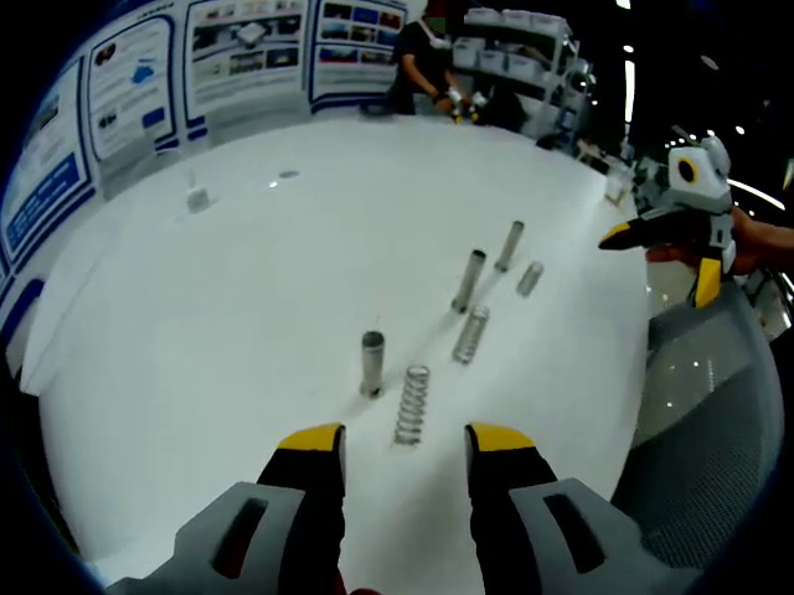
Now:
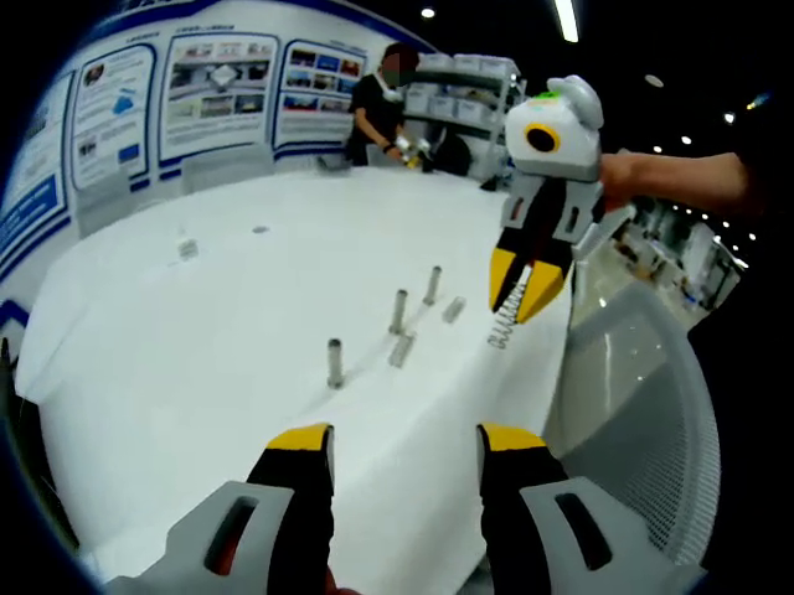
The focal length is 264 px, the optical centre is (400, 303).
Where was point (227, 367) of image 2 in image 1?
[224, 353]
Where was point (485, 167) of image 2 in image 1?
[538, 125]
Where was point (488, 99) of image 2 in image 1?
[540, 58]
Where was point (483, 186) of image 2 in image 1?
[538, 143]
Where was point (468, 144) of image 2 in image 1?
[521, 101]
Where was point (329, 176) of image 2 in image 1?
[372, 122]
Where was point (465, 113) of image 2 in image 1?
[517, 68]
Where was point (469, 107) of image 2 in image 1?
[520, 62]
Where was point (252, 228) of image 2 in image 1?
[279, 173]
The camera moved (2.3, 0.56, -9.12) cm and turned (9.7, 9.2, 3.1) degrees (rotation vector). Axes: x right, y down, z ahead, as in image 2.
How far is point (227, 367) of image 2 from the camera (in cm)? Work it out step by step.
In image 1: (224, 353)
Lens distortion: too large to triangulate
Estimated depth: about 22.7 cm
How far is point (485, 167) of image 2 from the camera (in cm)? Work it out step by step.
In image 1: (538, 125)
Lens distortion: too large to triangulate
Estimated depth: about 214.3 cm
